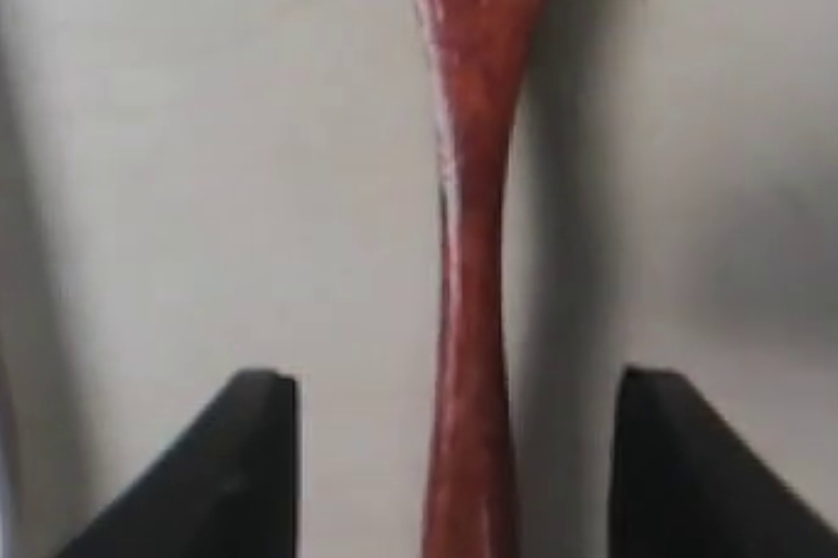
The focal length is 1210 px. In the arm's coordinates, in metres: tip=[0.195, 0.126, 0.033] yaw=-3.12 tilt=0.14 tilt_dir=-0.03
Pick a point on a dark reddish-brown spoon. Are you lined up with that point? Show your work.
Dark reddish-brown spoon: at (475, 87)
Spot straight below the gripper: (493, 315)
Offset right in the picture ≈ -0.003 m
Offset up in the picture ≈ 0.028 m
Picture right, in the arm's axes = (cos(yaw), sin(yaw)) = (cos(-3.12), sin(-3.12)) = (-1.000, -0.022)
Picture up, in the arm's axes = (-sin(yaw), cos(yaw)) = (0.022, -1.000)
Move = offset right × picture right + offset up × picture up = -0.003 × (-1.000, -0.022) + 0.028 × (0.022, -1.000) = (0.004, -0.028) m
New position = tip + move = (0.195, 0.126) + (0.004, -0.028) = (0.199, 0.098) m
Length of the move = √(0.004² + (-0.028)²) = 0.028 m
Lined up (within 0.02 m)? 0.028 ≥ 0.02, so no
